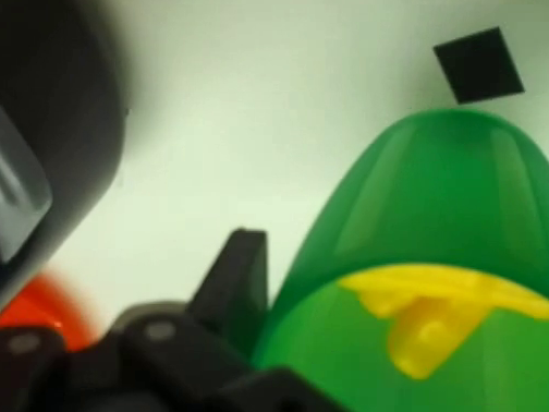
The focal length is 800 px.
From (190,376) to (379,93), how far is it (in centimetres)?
13.9

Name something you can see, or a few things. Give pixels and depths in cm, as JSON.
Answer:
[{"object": "cup", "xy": [447, 196], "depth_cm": 16.7}, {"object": "pot", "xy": [21, 11], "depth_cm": 19.6}]

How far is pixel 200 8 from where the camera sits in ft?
0.743

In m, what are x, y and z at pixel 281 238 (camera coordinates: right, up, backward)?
(0.002, -0.011, -0.274)

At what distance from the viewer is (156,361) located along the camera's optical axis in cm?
11.2

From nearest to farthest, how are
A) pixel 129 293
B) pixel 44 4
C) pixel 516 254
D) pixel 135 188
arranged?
pixel 516 254
pixel 44 4
pixel 135 188
pixel 129 293

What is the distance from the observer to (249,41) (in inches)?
9.00

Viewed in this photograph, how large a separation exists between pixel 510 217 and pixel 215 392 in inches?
3.43

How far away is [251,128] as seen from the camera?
0.248 m

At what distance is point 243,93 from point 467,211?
0.325 ft

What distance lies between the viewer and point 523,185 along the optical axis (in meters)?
0.175

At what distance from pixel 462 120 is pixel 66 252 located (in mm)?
171

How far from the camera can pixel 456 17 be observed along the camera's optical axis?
207mm

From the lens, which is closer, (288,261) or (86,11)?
(86,11)

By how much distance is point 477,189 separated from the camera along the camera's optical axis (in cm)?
17.0

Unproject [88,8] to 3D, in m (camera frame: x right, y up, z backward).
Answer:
(-0.056, 0.060, -0.237)

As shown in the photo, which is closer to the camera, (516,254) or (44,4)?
(516,254)

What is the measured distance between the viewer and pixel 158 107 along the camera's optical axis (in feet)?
0.830
